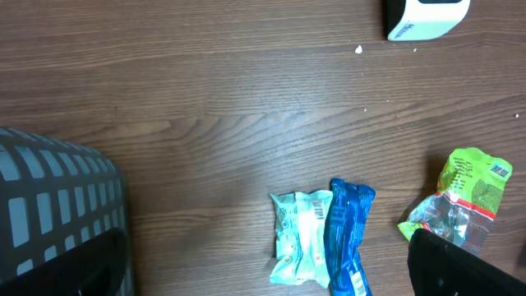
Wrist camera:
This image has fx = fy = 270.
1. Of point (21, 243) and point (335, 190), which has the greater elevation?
point (21, 243)
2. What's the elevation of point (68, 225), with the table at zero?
156 mm
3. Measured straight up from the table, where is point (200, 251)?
0 mm
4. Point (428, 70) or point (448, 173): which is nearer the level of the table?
point (428, 70)
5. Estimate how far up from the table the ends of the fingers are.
279 mm
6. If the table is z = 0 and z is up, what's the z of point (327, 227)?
27 mm
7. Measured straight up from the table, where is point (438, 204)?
28 mm
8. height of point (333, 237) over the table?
30 mm
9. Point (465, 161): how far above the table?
44 mm
